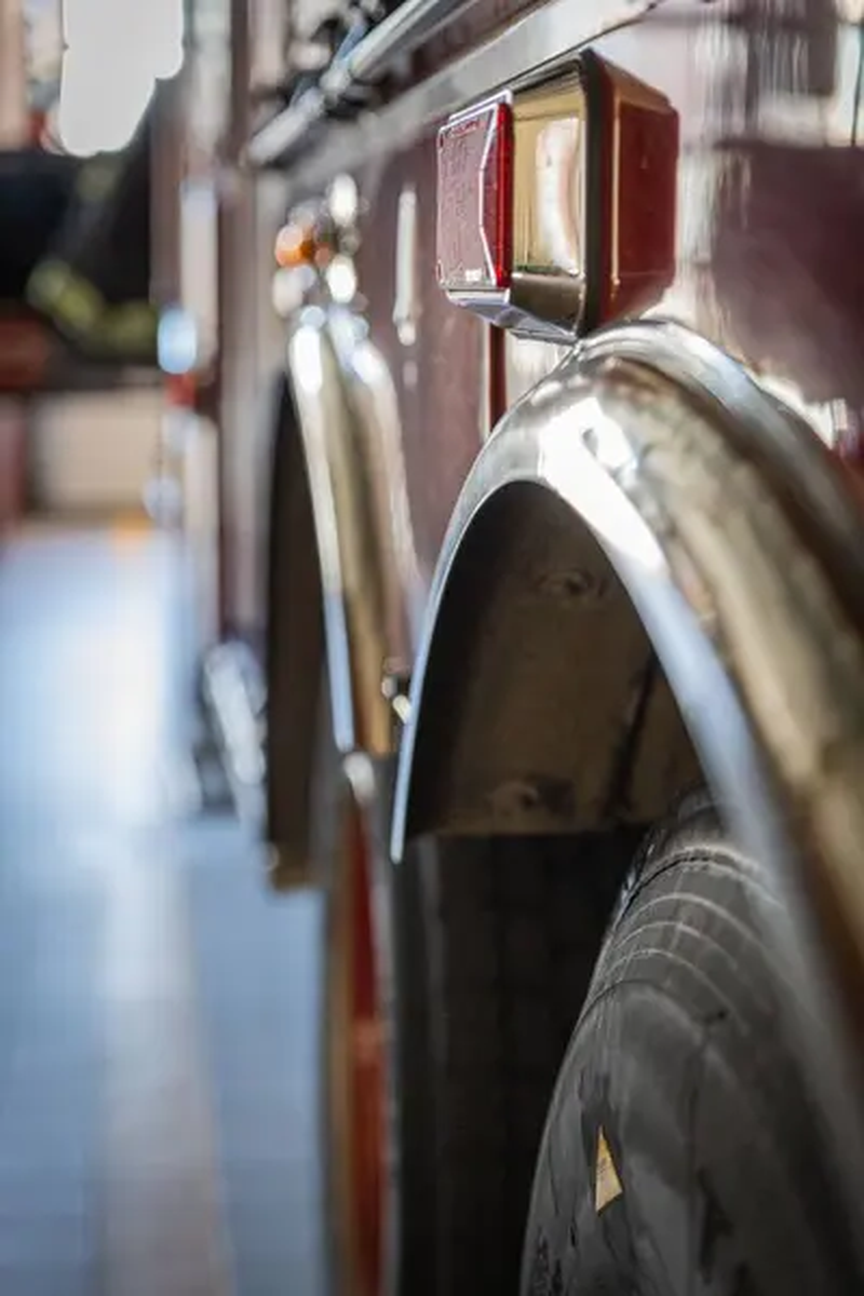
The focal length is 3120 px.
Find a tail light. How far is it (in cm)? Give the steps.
Position in the image: (560, 201)
Edge pixels: (500, 325), (623, 74)
Apparent size = sqrt((623 - 500)^2 + (325 - 74)^2) = 280 px
Actual size: about 15.6 cm
Depth = focal length * actual size / apparent size = 3120 * 15.6 / 280 = 173.8 cm
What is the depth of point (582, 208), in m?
1.698
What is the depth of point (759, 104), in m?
1.533
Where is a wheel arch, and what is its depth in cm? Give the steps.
Position in the image: (331, 567)
Edge pixels: (305, 878), (348, 312)
Apparent size = sqrt((348 - 305)^2 + (878 - 312)^2) = 568 px
Actual size: about 49.3 cm
Depth = focal length * actual size / apparent size = 3120 * 49.3 / 568 = 270.8 cm
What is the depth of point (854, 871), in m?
1.335
